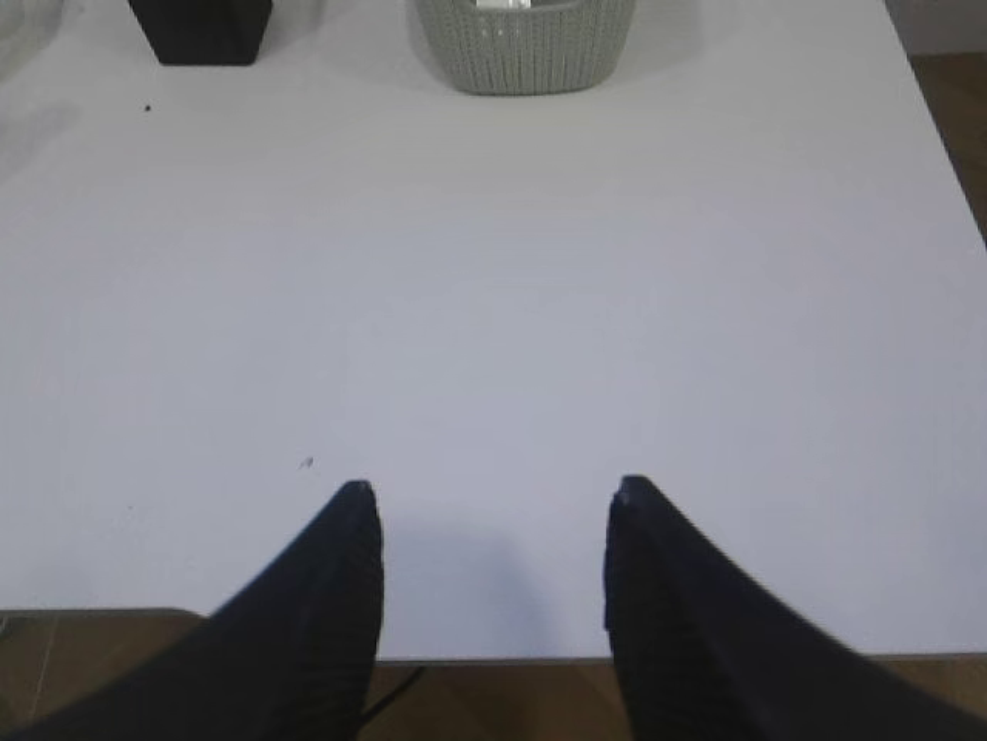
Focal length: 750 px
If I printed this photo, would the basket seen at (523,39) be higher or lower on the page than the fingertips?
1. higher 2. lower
1
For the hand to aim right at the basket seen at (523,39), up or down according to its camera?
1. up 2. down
1
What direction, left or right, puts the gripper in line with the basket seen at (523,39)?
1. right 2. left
1
